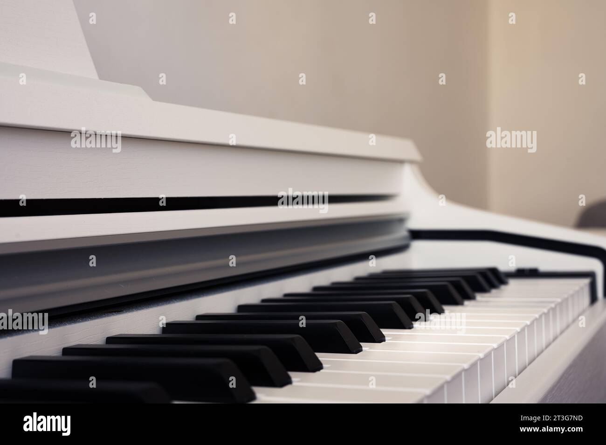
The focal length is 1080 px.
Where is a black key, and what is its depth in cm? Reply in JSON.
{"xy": [147, 370], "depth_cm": 34.3}
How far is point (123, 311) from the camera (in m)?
0.399
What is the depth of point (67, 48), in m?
0.400
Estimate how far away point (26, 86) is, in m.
0.355
